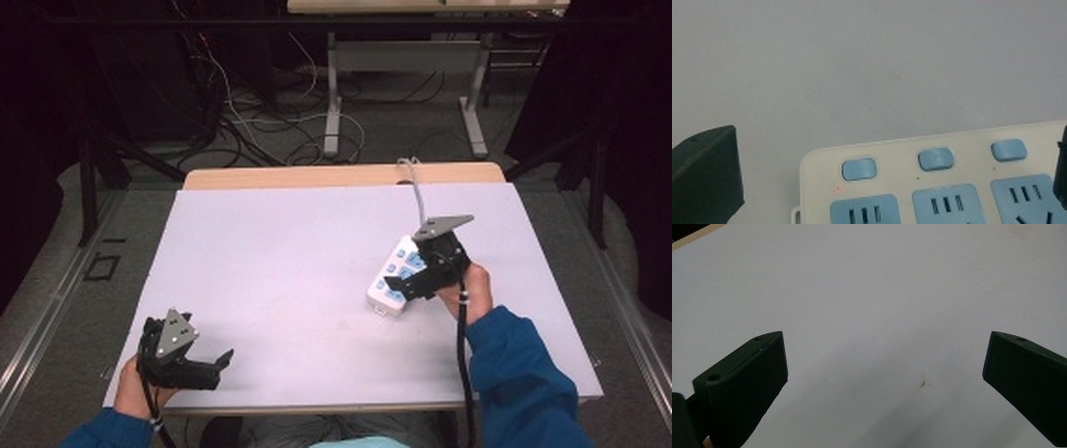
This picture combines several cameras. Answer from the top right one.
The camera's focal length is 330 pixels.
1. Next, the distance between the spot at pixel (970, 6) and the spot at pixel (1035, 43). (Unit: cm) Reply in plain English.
Close to 6.4 centimeters.
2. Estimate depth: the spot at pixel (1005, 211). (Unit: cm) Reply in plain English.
Estimated at 16.2 centimeters.
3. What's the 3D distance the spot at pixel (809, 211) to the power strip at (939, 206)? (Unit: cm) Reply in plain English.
Just about 6.5 centimeters.
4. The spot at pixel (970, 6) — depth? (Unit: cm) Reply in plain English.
Roughly 28.8 centimeters from the viewpoint.
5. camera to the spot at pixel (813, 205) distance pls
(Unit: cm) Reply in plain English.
Roughly 16.4 centimeters from the viewpoint.
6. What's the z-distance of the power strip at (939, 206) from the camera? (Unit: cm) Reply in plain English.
Approximately 16.3 centimeters.
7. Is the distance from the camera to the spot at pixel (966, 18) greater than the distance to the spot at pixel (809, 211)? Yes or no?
yes
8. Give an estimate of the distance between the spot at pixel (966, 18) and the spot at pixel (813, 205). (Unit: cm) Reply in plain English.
About 20.5 centimeters.
